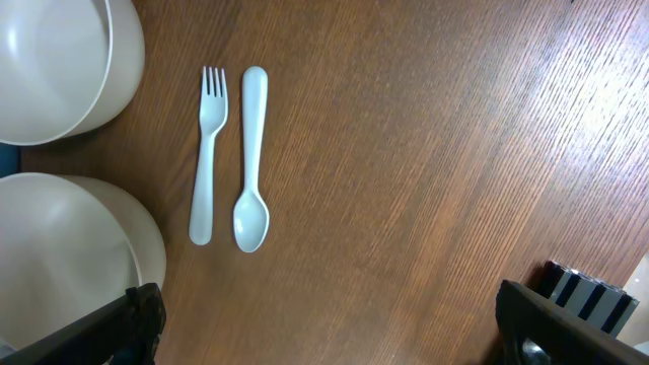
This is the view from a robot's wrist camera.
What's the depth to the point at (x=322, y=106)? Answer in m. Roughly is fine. 0.28
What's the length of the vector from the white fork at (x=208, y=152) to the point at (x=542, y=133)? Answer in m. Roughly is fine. 0.28
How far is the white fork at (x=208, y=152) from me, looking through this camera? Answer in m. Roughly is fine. 0.29
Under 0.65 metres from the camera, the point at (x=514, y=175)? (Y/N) Y.
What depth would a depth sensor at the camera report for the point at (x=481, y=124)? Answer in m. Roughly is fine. 0.27
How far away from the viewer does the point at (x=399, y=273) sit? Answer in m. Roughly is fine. 0.29
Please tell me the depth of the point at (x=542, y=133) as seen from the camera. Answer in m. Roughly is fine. 0.26
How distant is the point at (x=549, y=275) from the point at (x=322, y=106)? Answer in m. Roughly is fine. 0.24
